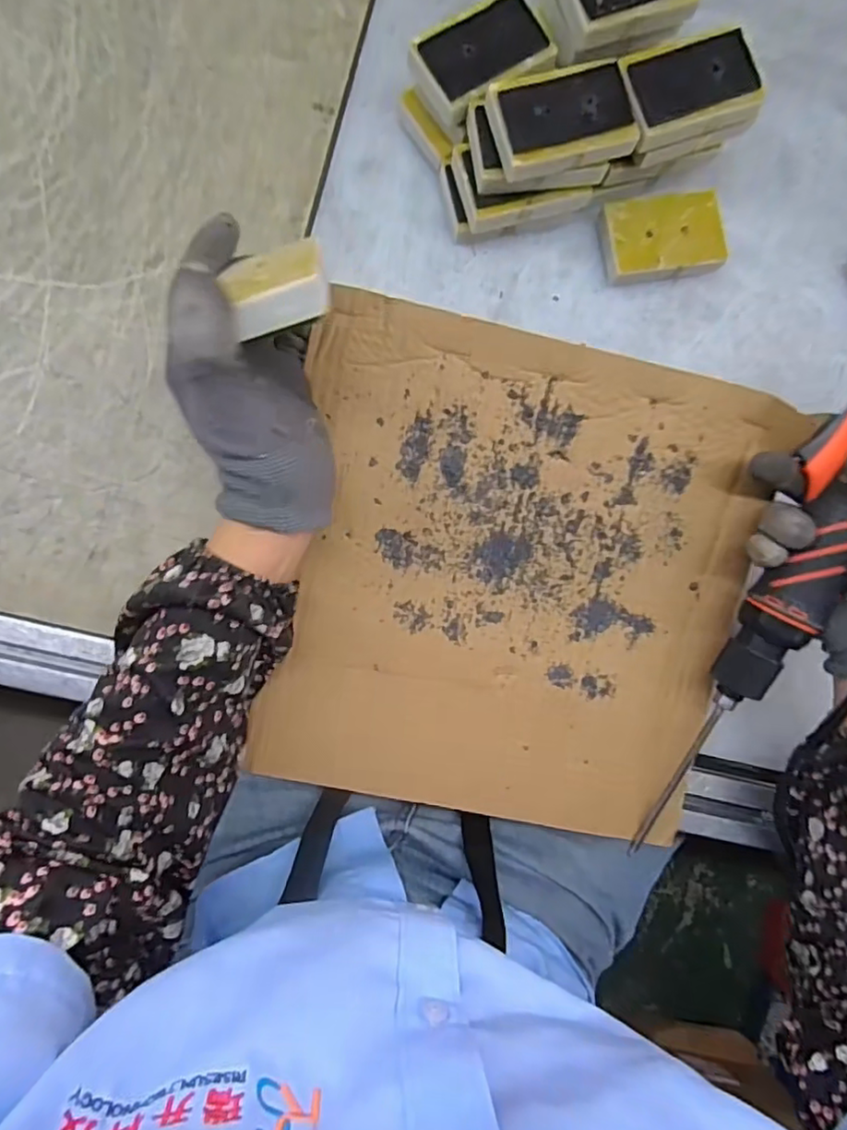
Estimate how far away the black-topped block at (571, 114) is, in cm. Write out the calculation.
Edge pixels: (493, 137), (631, 105)
Real size ≈ 8.4 cm
Size in the image = sqrt((631 - 493)^2 + (137 - 105)^2) = 142 px
Focal length ≈ 590 px
Depth = focal length * real size / size in the image = 590 * 8.4 / 142 = 34.9 cm
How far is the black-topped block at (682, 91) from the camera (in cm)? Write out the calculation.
Edge pixels: (631, 105), (760, 76)
Real size ≈ 8.1 cm
Size in the image = sqrt((760 - 631)^2 + (105 - 76)^2) = 132 px
Depth = focal length * real size / size in the image = 590 * 8.1 / 132 = 36.2 cm
